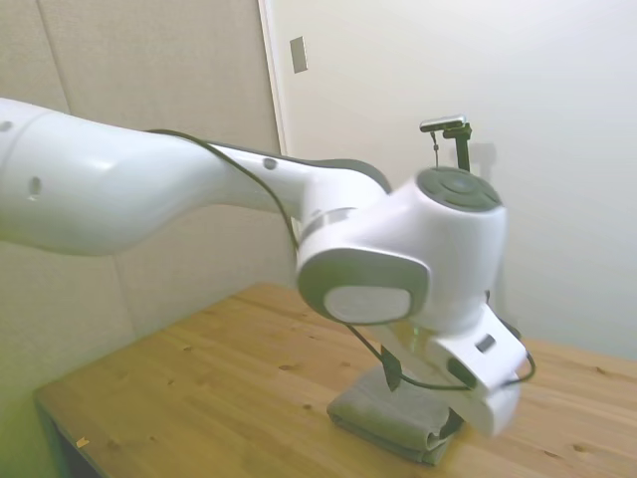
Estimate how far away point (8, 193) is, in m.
0.263
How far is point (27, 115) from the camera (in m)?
0.281
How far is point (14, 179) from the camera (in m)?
0.262
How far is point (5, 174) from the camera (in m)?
0.261
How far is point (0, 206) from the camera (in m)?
0.266
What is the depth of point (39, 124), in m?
0.277
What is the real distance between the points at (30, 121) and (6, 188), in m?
0.052
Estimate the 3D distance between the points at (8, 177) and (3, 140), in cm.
2.6
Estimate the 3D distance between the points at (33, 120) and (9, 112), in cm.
1.8
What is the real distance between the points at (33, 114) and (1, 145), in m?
0.036
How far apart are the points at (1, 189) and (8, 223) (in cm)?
2.5
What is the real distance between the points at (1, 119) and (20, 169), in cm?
4.2
